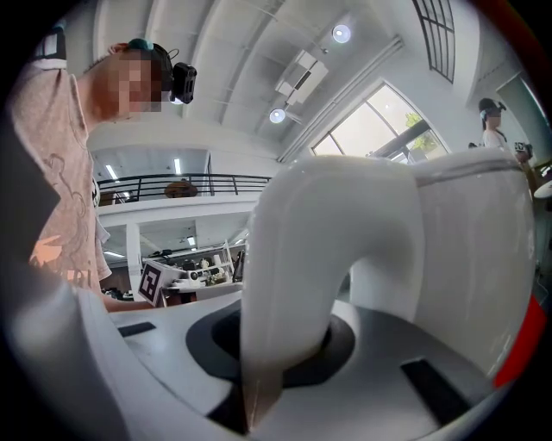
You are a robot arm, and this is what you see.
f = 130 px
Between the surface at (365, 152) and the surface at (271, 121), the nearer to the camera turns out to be the surface at (365, 152).
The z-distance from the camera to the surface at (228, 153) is 3.54 meters.
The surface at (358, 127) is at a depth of 2.80 meters.
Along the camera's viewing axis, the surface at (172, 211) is 2.22 meters out.
